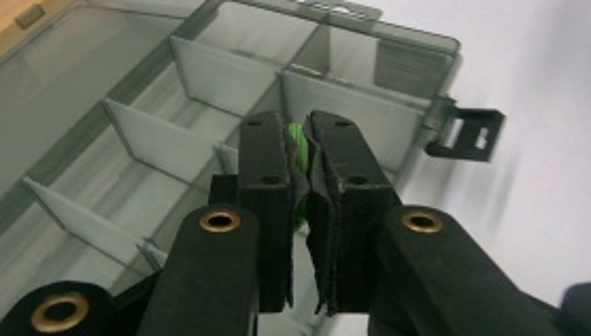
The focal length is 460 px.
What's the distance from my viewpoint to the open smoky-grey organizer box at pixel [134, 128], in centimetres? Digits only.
20.5
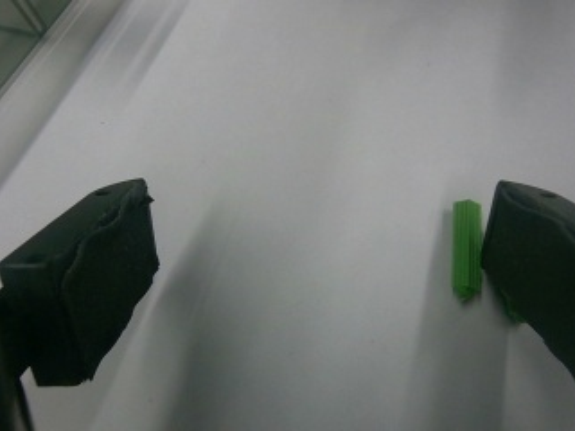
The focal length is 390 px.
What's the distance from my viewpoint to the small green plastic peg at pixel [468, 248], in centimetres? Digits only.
10.1
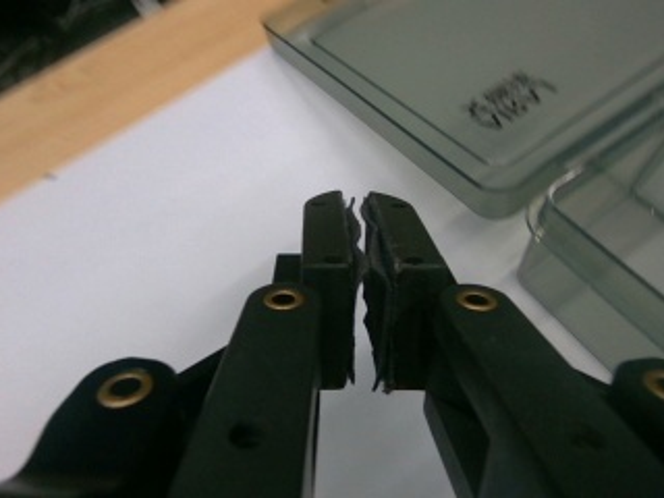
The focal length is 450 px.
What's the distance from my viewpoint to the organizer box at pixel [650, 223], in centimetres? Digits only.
13.2
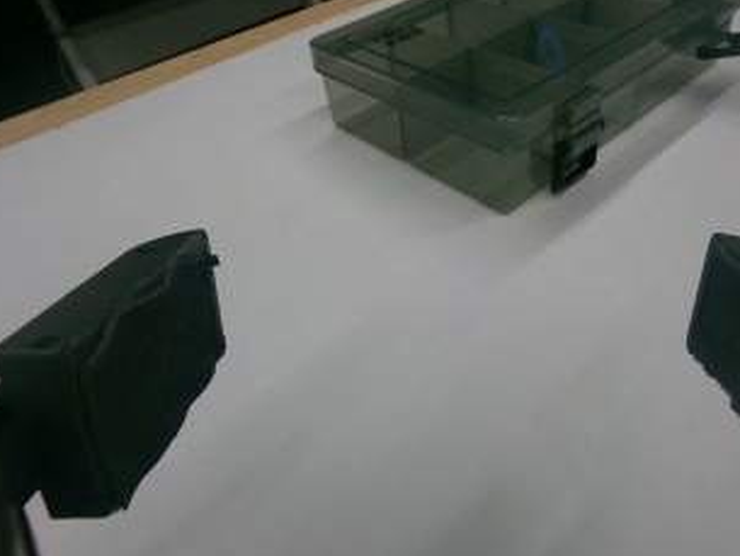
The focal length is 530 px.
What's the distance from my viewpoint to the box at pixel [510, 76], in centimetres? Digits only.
22.9
